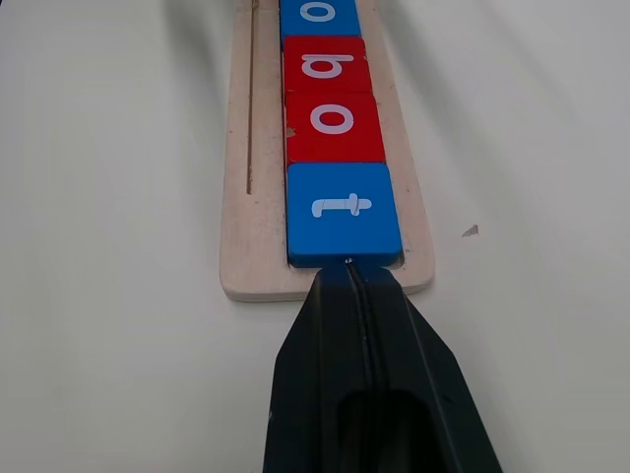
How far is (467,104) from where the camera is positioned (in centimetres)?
14.9

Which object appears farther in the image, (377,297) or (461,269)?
(461,269)

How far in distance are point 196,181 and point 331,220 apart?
0.050m

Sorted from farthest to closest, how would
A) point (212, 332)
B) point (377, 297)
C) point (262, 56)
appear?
point (262, 56), point (212, 332), point (377, 297)

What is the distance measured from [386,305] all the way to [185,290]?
0.064 m

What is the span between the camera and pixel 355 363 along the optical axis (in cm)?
6.1

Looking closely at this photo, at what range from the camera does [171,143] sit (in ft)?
0.444

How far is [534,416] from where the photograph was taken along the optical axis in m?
0.100

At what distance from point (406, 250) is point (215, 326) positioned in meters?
0.058

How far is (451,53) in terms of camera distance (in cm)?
16.3

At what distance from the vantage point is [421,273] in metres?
0.110

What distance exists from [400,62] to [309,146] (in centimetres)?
7.0

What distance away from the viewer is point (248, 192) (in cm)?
11.8

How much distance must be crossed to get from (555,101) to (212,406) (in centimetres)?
16.8

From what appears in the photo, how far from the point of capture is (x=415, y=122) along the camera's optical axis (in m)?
0.143

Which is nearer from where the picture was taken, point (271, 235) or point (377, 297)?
point (377, 297)

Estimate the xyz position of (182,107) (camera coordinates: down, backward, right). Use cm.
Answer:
(-4.8, -14.4, -4.8)

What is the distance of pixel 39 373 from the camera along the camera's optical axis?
101mm

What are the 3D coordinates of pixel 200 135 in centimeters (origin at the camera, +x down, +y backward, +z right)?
(-3.6, -13.8, -3.9)

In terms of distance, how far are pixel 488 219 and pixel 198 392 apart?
0.102 metres

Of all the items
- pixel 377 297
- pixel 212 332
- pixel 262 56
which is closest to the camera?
pixel 377 297

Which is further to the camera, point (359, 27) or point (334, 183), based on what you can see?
point (359, 27)

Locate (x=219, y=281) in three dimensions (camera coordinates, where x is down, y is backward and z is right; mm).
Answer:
(13, -112, -26)
